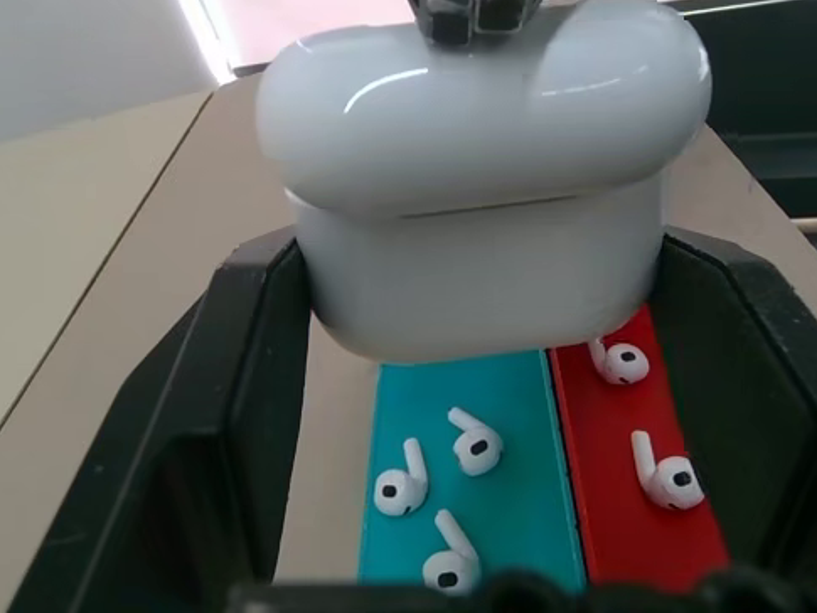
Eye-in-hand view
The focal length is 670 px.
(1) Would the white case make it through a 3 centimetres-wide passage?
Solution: No.
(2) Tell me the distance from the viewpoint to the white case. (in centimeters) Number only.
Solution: 7.4
